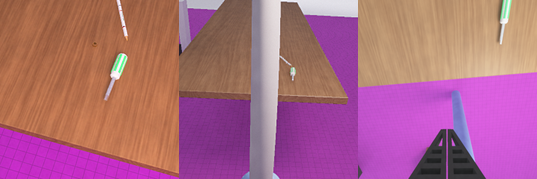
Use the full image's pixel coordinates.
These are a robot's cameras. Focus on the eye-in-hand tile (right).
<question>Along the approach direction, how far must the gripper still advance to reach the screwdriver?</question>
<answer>That'd be 26.6 cm.</answer>
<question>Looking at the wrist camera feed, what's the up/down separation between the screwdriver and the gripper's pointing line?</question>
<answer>Roughly 12.7 cm up.</answer>
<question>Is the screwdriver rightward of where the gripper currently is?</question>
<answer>Yep.</answer>
